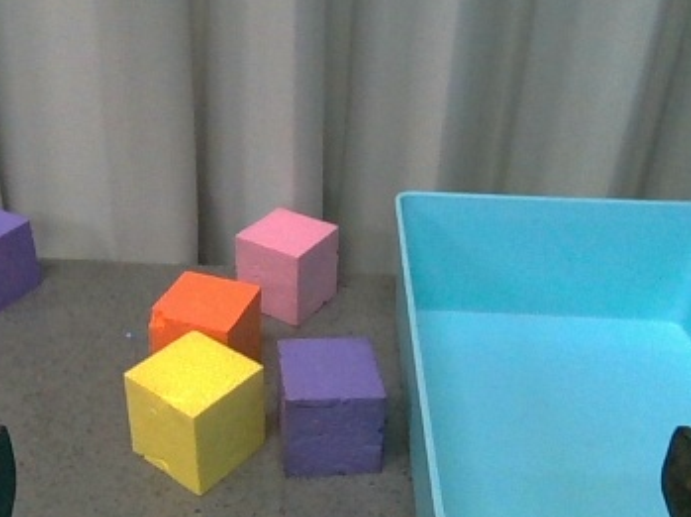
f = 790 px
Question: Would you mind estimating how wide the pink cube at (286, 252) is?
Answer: 0.082m

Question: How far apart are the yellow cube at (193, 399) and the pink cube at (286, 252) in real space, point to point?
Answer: 0.185m

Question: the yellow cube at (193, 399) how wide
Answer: 0.092m

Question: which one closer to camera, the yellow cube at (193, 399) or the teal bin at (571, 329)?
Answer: the yellow cube

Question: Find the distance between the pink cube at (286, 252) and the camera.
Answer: 0.600m

